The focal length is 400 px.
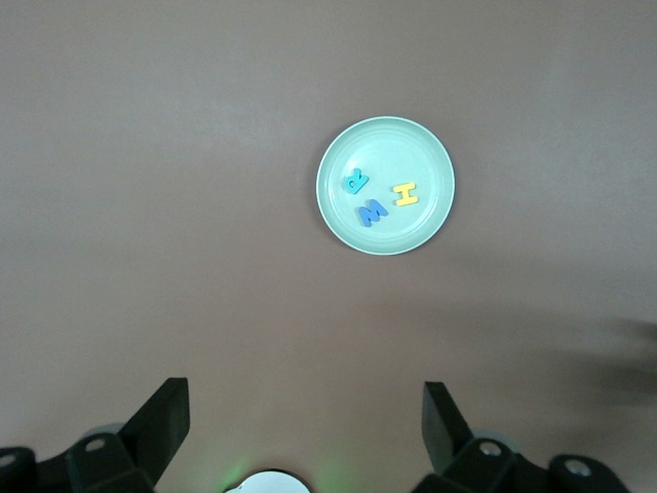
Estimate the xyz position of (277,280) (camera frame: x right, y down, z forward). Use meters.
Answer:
(-0.087, 0.048, 0.640)

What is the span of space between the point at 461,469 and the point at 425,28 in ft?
1.972

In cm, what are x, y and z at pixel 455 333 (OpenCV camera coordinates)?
(19.9, 13.3, 63.9)

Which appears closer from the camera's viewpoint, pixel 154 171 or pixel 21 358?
pixel 154 171

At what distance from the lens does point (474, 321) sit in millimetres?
634

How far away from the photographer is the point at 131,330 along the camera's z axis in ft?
2.197

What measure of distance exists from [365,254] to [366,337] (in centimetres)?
13.8

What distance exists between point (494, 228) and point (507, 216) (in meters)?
0.027

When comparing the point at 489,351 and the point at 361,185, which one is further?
the point at 489,351

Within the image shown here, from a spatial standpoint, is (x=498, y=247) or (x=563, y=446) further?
(x=563, y=446)

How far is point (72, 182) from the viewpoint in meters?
0.628

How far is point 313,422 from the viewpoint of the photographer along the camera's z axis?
2.240 feet

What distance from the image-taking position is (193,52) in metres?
0.583

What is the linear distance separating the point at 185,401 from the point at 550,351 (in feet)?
2.118

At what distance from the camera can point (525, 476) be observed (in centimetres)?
10.1

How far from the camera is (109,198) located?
0.630 meters

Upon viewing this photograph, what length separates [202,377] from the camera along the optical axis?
0.679 metres

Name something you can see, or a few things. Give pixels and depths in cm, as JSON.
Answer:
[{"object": "mint plate", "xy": [411, 144], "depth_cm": 57.9}]
